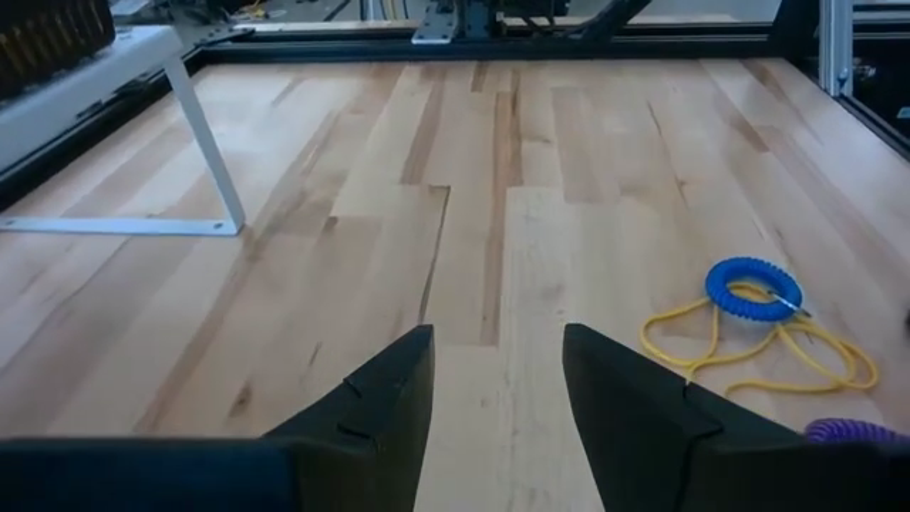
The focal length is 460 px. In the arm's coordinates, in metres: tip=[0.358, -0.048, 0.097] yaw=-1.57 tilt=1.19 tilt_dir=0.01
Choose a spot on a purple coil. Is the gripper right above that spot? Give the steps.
Purple coil: pixel (845, 428)
Going straight down, the gripper lands: below the image
Error right in the image ≈ 0.155 m
Error up in the image ≈ 0.031 m
Image right, in the arm's axes = (cos(yaw), sin(yaw)) = (cos(-1.57), sin(-1.57)) = (0.001, -1.000)
Image up, in the arm's axes = (-sin(yaw), cos(yaw)) = (1.000, 0.001)
Move = error right × image right + error up × image up = 0.155 × (0.001, -1.000) + 0.031 × (1.000, 0.001) = (0.031, -0.155) m
Goal = tip + move = (0.358, -0.048) + (0.031, -0.155) = (0.389, -0.203) m
Distance to move = √(0.031² + (-0.155)²) = 0.158 m
Lined up (within 0.02 m)? 0.158 ≥ 0.02, so no
